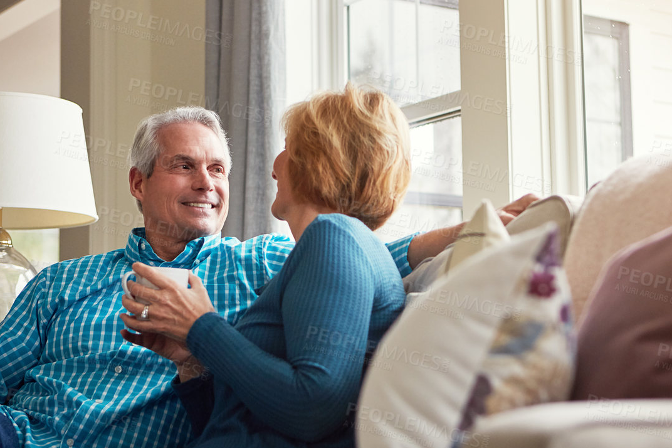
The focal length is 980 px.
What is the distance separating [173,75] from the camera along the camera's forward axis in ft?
13.0

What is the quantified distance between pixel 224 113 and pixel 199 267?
1.33 m

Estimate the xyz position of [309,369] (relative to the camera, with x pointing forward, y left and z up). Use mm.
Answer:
(1341, 35, -198)

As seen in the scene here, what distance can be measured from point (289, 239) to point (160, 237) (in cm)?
37

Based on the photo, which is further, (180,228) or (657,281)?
(180,228)

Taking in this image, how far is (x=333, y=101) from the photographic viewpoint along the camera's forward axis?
1.85m

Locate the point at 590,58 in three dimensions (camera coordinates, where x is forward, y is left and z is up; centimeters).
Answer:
(261, -69, 45)

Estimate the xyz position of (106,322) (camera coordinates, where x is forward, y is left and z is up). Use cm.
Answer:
(209, 48, -21)

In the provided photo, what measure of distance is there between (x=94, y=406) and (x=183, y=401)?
236 mm

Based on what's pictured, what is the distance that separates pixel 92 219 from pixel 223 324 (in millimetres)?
1700

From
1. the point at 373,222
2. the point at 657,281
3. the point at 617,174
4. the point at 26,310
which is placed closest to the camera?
the point at 657,281

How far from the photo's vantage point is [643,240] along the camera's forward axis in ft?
4.43

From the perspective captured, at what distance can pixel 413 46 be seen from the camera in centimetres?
313

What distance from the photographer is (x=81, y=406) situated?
75.9 inches

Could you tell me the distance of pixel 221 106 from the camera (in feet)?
11.2

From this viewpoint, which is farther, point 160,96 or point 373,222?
point 160,96

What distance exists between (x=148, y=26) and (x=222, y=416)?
280 cm

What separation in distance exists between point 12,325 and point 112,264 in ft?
0.85

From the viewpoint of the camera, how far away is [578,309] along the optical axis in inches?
53.4

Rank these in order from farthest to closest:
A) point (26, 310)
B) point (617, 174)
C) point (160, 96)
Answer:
1. point (160, 96)
2. point (26, 310)
3. point (617, 174)

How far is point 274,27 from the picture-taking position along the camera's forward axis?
325 cm

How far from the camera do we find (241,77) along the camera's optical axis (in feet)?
10.8

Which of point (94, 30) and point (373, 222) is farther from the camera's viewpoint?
point (94, 30)
